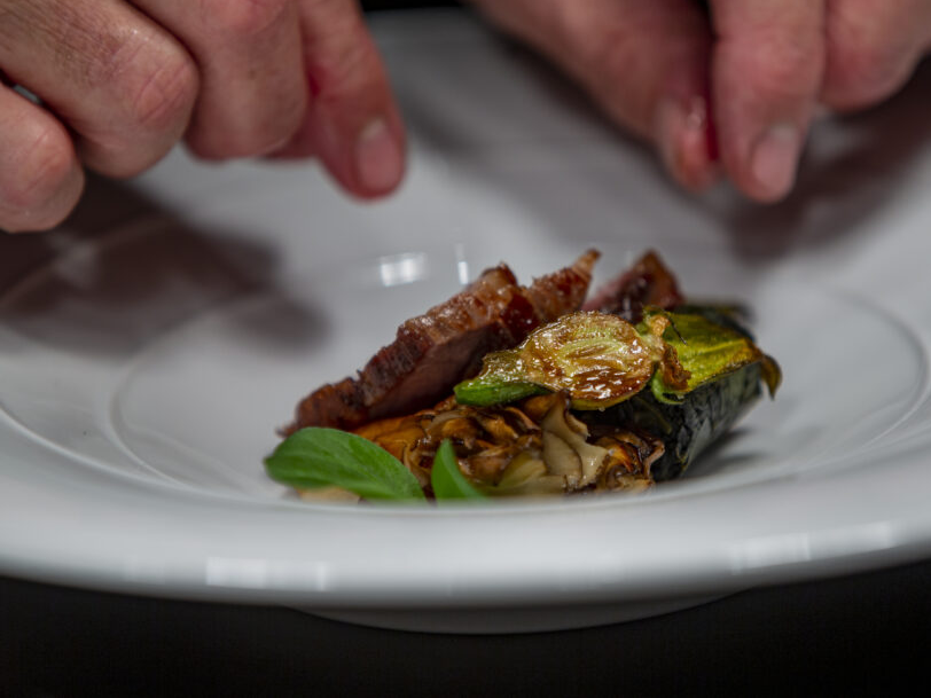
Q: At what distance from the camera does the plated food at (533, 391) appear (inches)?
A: 14.0 inches
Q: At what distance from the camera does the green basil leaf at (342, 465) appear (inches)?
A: 14.1 inches
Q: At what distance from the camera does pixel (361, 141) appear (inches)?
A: 18.4 inches
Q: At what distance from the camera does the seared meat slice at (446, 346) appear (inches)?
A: 14.7 inches
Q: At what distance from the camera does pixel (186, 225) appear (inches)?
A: 19.2 inches
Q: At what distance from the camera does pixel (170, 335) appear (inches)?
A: 17.7 inches
